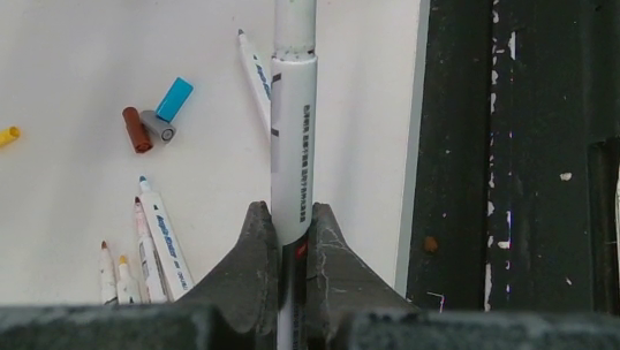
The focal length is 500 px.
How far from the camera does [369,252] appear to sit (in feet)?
0.798

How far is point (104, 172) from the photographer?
36.1 centimetres

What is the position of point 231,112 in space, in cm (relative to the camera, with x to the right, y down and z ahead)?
(-5.2, -4.1, 32.0)

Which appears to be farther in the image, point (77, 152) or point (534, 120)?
point (77, 152)

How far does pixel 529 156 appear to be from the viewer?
0.722 ft

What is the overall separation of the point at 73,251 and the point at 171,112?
12.0 centimetres

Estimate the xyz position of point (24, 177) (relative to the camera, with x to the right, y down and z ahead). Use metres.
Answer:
(-0.239, 0.002, 0.409)

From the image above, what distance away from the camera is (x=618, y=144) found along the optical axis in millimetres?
204

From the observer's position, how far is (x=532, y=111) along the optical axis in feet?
0.741

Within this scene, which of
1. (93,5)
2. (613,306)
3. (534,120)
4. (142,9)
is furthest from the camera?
(93,5)

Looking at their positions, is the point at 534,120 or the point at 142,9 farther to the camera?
the point at 142,9

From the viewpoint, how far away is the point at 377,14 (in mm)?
291

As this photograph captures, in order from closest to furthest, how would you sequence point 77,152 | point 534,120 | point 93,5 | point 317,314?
point 317,314 → point 534,120 → point 77,152 → point 93,5

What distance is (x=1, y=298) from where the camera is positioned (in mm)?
367

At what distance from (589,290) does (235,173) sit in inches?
7.56

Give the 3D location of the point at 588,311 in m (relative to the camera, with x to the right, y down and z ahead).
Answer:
(0.106, 0.052, 0.191)

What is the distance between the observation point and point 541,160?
0.217 metres

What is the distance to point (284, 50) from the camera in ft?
0.331

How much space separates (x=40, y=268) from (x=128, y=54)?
0.583 ft

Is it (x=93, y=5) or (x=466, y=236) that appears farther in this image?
(x=93, y=5)

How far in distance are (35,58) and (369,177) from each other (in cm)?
38.7

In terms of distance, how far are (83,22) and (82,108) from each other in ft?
0.336
